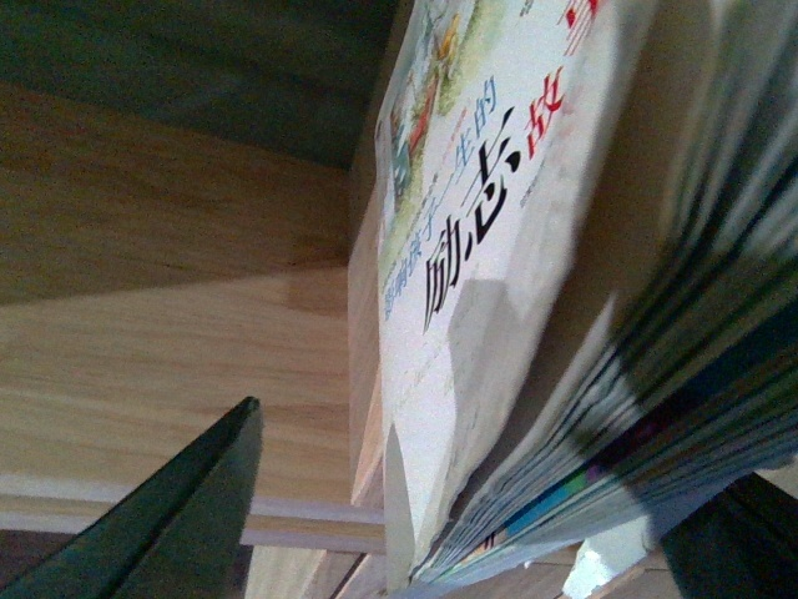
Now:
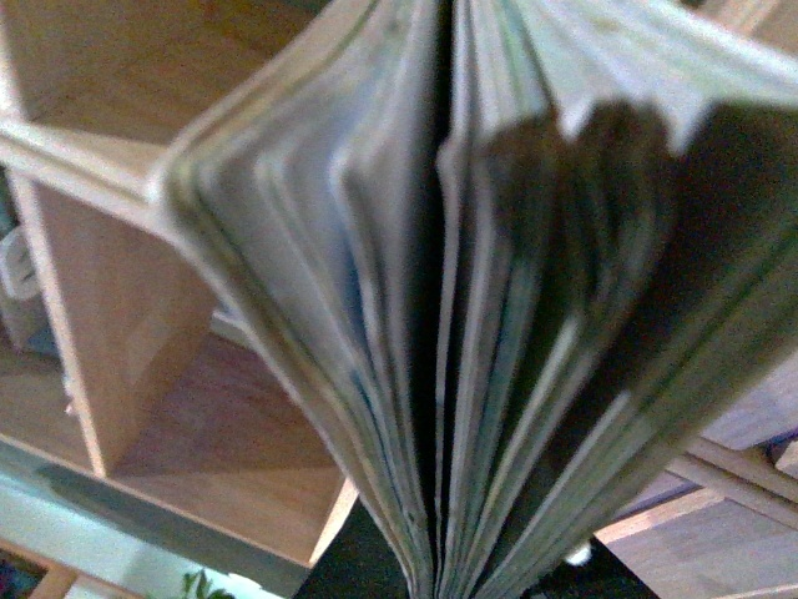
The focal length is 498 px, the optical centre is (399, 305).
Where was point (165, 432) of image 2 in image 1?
out of view
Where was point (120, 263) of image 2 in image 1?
out of view
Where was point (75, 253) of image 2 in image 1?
out of view
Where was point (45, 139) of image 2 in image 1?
out of view
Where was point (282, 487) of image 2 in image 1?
out of view
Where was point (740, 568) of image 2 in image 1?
out of view
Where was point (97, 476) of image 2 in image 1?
out of view
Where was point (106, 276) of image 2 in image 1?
out of view
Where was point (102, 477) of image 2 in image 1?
out of view
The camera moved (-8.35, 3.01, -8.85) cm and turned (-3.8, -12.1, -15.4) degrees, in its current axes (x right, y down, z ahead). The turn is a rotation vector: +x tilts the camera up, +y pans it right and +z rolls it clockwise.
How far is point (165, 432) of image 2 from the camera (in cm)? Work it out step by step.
In image 1: out of view, so can't triangulate
Depth by eye: about 72.6 cm
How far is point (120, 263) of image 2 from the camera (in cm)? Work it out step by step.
In image 1: out of view, so can't triangulate
Depth by eye: about 39.0 cm
